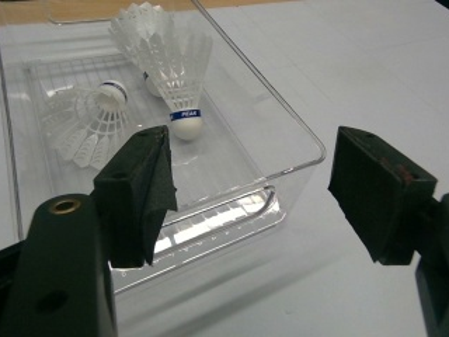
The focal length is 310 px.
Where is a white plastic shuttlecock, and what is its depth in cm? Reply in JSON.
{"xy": [87, 125], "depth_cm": 24.5}
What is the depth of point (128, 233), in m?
0.078
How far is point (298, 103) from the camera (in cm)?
32.6
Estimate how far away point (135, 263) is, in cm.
8.1
